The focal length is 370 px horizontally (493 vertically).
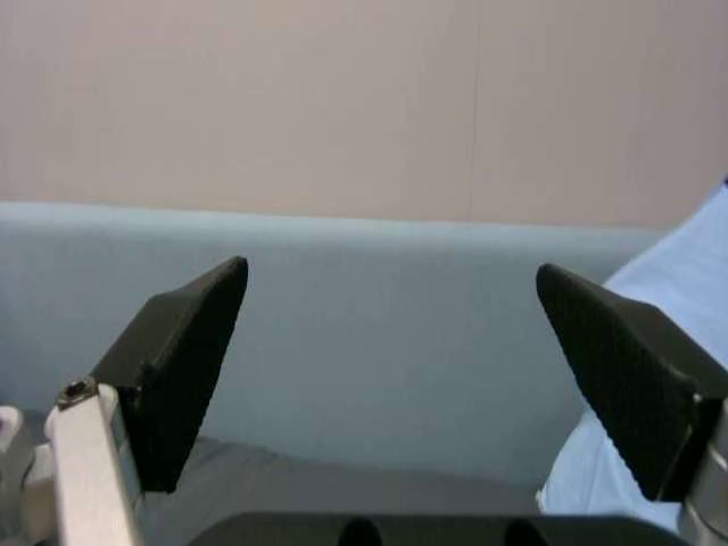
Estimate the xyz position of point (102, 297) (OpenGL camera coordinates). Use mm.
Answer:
(-321, -21, -456)

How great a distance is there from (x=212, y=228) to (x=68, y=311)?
210mm

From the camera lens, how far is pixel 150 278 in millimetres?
445

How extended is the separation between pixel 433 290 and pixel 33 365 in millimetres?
518

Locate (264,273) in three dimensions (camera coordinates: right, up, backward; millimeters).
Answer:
(-111, 1, -426)

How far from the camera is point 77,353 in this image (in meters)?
0.467

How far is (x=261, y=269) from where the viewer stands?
426 mm

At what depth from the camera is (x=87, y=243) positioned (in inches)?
17.94

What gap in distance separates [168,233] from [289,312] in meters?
0.163

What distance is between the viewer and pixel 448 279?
15.68 inches

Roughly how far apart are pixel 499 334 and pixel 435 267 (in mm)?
99

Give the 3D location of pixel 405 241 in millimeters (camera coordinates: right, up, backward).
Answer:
(49, 28, -408)

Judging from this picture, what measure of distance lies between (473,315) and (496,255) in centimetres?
5.7

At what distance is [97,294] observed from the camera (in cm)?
45.7

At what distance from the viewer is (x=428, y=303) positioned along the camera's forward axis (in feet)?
1.361

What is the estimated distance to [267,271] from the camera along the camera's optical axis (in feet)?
1.395

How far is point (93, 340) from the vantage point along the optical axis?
46.2 cm
